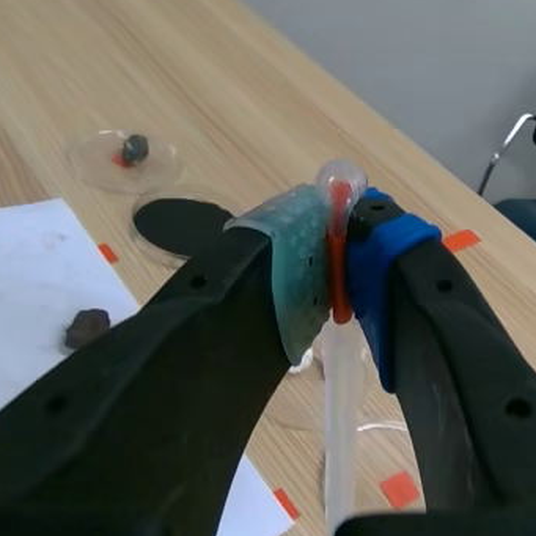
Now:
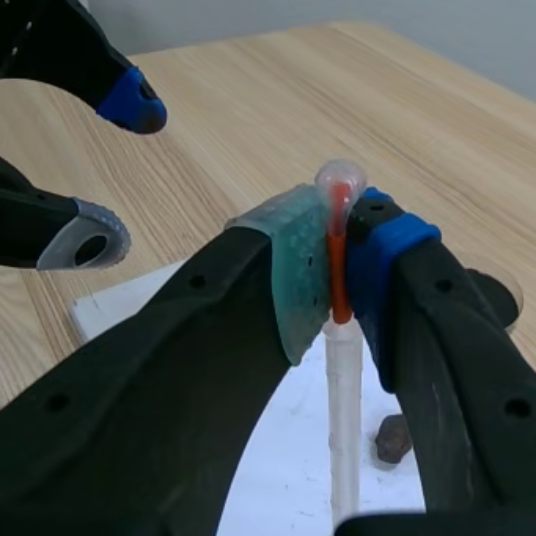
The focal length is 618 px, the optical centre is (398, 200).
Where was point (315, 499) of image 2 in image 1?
out of view
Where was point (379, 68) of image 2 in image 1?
[188, 11]
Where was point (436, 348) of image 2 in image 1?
on the gripper
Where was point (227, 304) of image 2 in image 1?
on the gripper
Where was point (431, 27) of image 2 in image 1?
out of view
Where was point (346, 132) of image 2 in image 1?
[133, 64]
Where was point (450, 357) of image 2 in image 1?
on the gripper
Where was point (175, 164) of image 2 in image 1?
out of view
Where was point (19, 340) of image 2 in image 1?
out of view
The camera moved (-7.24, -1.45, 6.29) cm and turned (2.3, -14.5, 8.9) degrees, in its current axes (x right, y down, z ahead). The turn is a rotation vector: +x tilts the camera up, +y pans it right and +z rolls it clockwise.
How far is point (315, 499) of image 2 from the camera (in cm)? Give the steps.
Match in image 1: out of view, so can't triangulate
Estimated depth ≈ 31.0 cm
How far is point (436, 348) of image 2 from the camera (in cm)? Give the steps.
Match in image 1: it moves with the camera, so can't triangulate
Estimated depth ≈ 7.8 cm
